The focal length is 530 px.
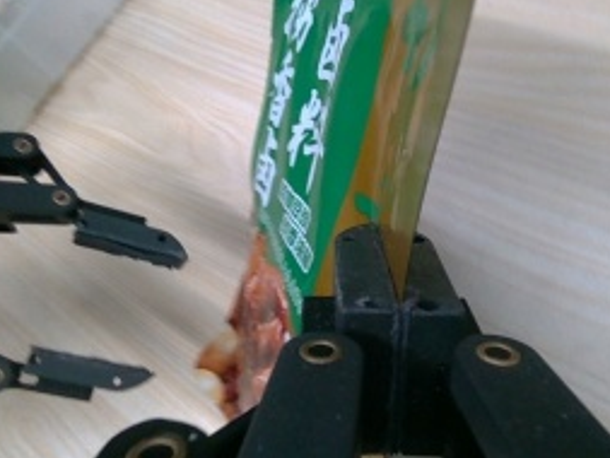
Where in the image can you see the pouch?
(345, 92)

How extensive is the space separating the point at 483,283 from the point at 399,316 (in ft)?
0.522

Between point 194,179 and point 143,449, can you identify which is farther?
point 194,179

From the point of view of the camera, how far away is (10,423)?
27.6 cm

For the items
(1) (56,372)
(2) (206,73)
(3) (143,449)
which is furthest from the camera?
(2) (206,73)

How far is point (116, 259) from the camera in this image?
29.6 cm

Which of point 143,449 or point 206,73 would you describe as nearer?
point 143,449

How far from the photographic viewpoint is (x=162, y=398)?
0.251 metres

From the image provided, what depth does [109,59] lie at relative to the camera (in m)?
0.371

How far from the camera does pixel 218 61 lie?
0.333 meters

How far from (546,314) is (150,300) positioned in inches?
7.49

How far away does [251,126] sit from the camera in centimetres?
30.1

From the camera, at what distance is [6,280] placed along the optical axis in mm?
318

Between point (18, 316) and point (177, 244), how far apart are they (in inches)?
6.54

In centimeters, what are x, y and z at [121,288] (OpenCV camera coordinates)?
(-9.8, 3.2, 28.6)

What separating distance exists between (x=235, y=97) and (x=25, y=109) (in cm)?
15.5

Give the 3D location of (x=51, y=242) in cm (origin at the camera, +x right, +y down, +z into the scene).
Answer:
(-15.1, 0.8, 31.8)

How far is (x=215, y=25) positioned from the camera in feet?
1.142
